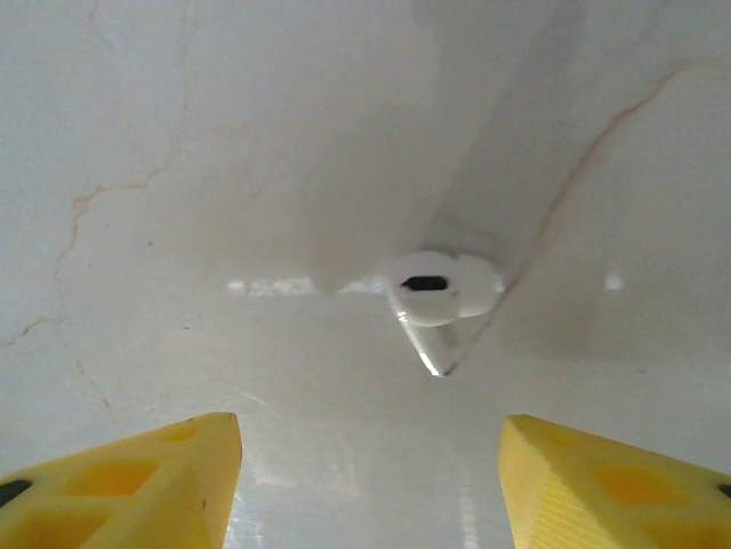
Tell me the distance between the camera and the surface at x=672, y=335.
[1] 9.5 centimetres [2] 19.7 centimetres

[1] 9.5 centimetres

Estimate how far the surface at x=676, y=479 lies from the white earbud at x=443, y=286 in the physical scene.
[1] 1.4 centimetres [2] 2.7 centimetres [3] 9.9 centimetres [4] 5.2 centimetres

[4] 5.2 centimetres

So which is further, the surface at x=250, y=293 or the surface at x=639, y=219?
[1] the surface at x=639, y=219 [2] the surface at x=250, y=293

[2] the surface at x=250, y=293

distance camera the worktop at x=171, y=137
[1] 9.8 centimetres [2] 6.8 centimetres

[1] 9.8 centimetres

The surface at x=467, y=454 to the worktop at x=171, y=137, how far?
[1] 11.2 centimetres [2] 53.4 centimetres [3] 24.5 centimetres [4] 5.1 centimetres

[1] 11.2 centimetres

The surface at x=467, y=454 and the surface at x=676, y=479: which of them is farther from the lens?
[1] the surface at x=467, y=454 [2] the surface at x=676, y=479

[1] the surface at x=467, y=454

